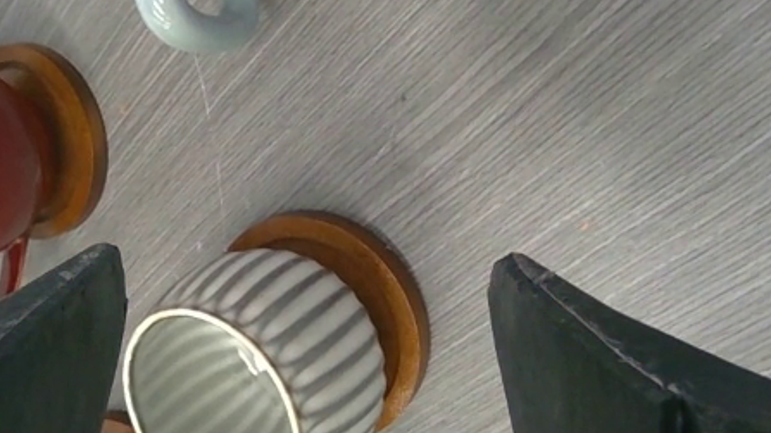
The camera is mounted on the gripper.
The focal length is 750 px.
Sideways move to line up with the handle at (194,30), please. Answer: left by 1.6 inches
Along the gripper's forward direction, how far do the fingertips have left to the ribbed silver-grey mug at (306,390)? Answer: 1.2 inches
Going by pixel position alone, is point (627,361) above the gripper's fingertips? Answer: no
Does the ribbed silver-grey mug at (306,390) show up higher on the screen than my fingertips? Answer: no
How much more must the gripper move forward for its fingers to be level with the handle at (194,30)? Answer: 5.0 inches
